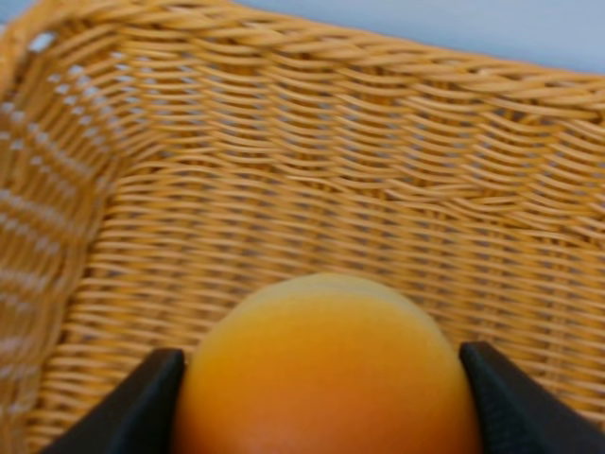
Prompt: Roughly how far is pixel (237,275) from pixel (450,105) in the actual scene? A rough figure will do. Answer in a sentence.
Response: The segment joining pixel (237,275) and pixel (450,105) has a length of 11 centimeters.

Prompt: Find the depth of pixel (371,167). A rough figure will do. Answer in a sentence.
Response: Pixel (371,167) appears at a camera distance of 25 centimeters.

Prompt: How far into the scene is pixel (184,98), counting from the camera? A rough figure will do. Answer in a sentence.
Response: Pixel (184,98) appears at a camera distance of 23 centimeters.

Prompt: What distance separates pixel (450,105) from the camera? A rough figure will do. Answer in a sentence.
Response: The estimated depth of pixel (450,105) from the camera is 22 centimeters.

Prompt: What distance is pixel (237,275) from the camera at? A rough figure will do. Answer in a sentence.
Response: The z-distance from the camera to pixel (237,275) is 24 centimeters.

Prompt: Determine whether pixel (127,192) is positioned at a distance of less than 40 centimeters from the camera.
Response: Yes.

